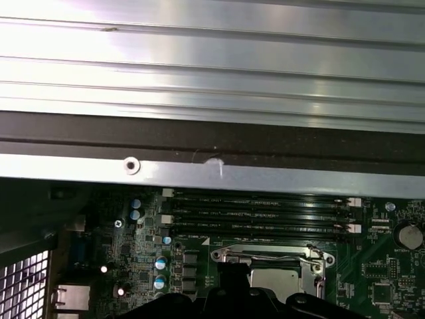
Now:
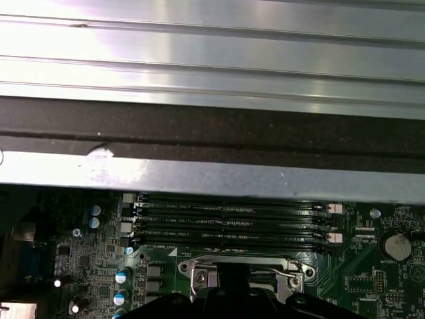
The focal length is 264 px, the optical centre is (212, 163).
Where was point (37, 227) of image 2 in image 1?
[87, 219]
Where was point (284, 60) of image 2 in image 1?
[305, 62]
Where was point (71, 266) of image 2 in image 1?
[113, 254]
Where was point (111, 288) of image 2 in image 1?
[150, 273]
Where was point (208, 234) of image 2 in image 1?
[237, 225]
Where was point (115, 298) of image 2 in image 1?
[155, 283]
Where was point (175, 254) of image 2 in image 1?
[208, 243]
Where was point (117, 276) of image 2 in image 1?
[157, 263]
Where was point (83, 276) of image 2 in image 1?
[124, 263]
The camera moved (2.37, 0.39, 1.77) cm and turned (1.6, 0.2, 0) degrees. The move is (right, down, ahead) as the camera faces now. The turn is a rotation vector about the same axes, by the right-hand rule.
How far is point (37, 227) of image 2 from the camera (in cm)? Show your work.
In image 1: (87, 219)
Lens distortion: small
Without the rotation = (87, 219) rotated by (-1.6, -0.2, 0) degrees = (85, 227)
Parallax in x = 85 - 37 = 48 px
Pixels from centre = 85 - 212 = -127 px
Depth = (focal length * move right - pixels from centre * move ahead) / parallax = (264 * 2.37 - (-127) * 1.77) / 48 = (625.68 - (-224.79)) / 48 = 850.47 / 48 = 17.7 cm
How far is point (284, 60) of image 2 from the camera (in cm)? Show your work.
In image 1: (305, 62)
Lens distortion: small
Without the rotation = (305, 62) rotated by (-1.6, -0.2, 0) degrees = (303, 70)
Parallax in x = 303 - 284 = 19 px
Pixels from centre = 303 - 212 = 91 px
Depth = (focal length * move right - pixels from centre * move ahead) / parallax = (264 * 2.37 - 91 * 1.77) / 19 = (625.68 - 161.07) / 19 = 464.61 / 19 = 24.5 cm
